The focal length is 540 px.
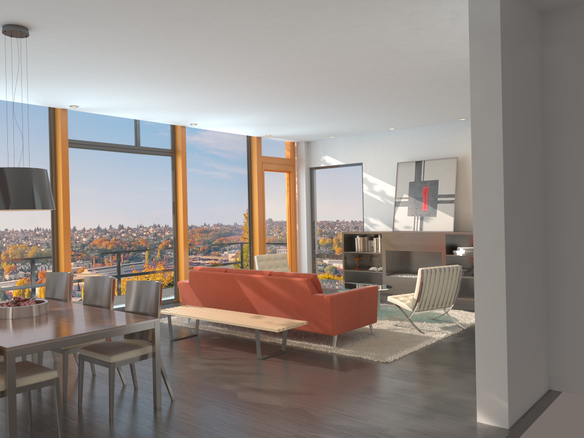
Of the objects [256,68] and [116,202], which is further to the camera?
[116,202]

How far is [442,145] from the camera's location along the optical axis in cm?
999

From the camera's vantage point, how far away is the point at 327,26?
4.69 meters

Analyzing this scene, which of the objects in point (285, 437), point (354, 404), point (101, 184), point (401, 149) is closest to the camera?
point (285, 437)

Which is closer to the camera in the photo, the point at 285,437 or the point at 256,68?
the point at 285,437

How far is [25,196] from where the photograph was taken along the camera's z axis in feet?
14.2

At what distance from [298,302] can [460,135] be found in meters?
5.37

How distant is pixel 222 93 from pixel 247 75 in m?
0.94

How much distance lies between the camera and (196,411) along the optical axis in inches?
164

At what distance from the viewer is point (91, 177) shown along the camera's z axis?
838cm

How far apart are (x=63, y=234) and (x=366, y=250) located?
546 cm

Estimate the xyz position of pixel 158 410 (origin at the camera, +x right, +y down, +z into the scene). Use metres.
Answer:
(-1.04, 1.50, 4.20)

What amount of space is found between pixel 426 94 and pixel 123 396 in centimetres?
544

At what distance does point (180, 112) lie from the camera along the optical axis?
8340mm

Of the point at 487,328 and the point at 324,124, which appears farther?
the point at 324,124

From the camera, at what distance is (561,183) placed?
4.42 metres

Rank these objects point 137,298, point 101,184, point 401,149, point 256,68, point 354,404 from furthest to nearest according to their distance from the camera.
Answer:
point 401,149 > point 101,184 > point 256,68 > point 137,298 > point 354,404

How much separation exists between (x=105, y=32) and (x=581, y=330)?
4730 mm

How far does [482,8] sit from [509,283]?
194 centimetres

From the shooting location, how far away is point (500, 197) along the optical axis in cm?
372

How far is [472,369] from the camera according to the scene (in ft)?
16.8

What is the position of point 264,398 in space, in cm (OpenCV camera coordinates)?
(-23, 148, 443)

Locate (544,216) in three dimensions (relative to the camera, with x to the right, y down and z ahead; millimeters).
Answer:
(2095, -18, 4475)
